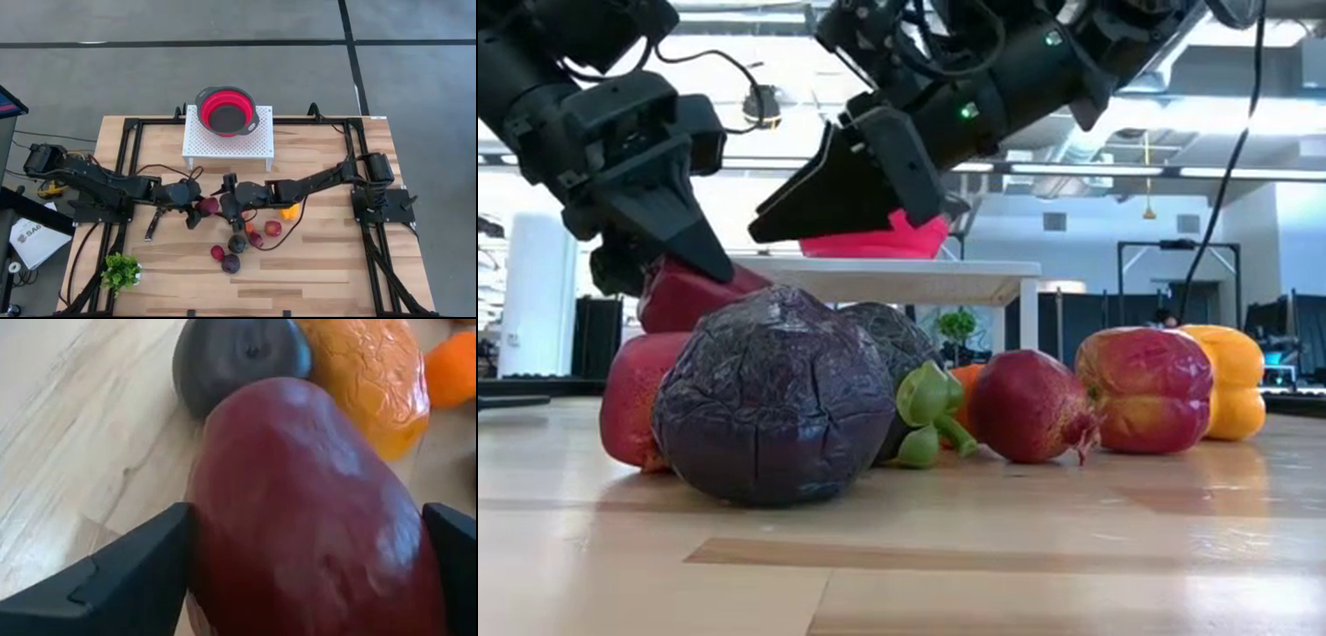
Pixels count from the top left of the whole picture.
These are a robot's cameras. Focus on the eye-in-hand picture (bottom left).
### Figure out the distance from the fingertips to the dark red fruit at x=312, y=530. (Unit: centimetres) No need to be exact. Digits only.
3

